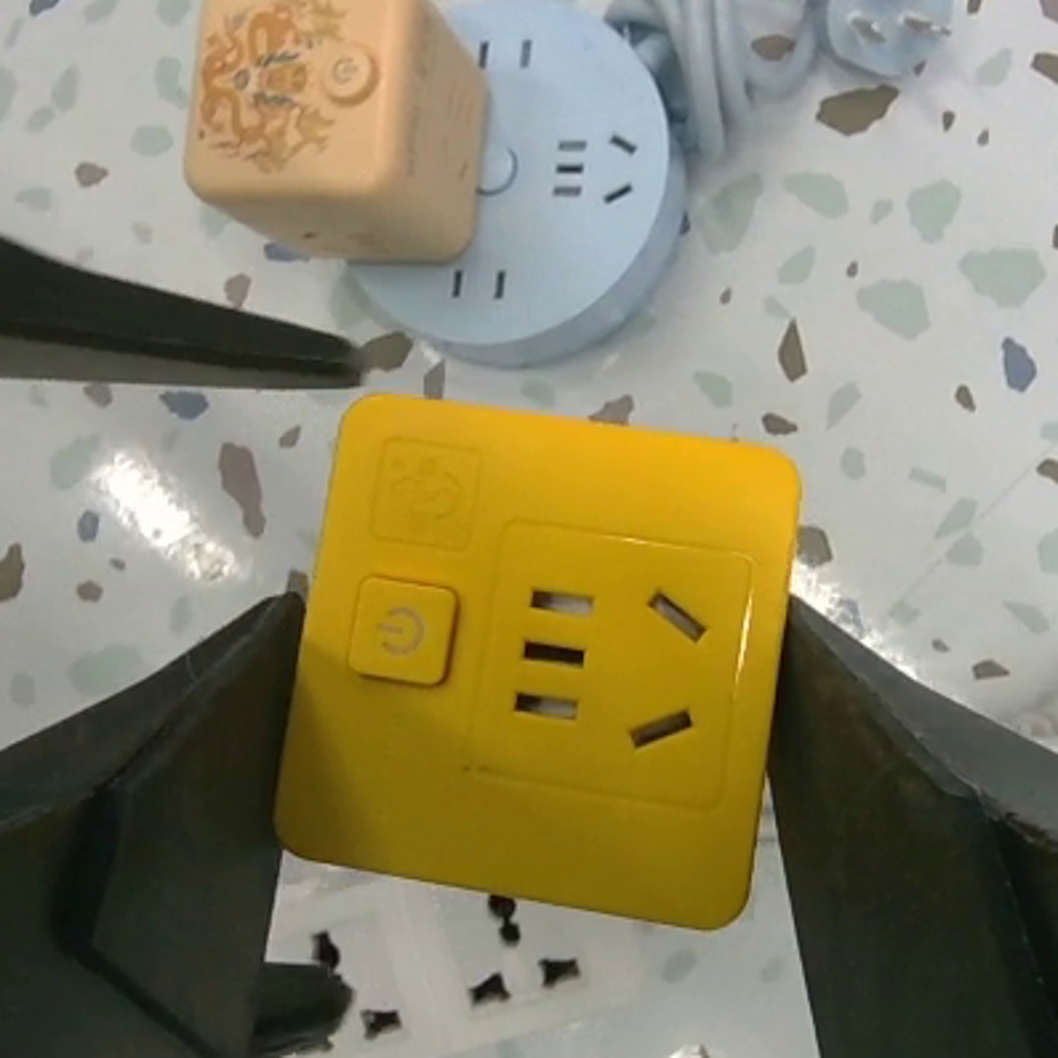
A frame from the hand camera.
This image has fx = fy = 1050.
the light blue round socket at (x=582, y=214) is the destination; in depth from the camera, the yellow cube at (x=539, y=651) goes farther
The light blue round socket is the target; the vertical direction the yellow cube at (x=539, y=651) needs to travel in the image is up.
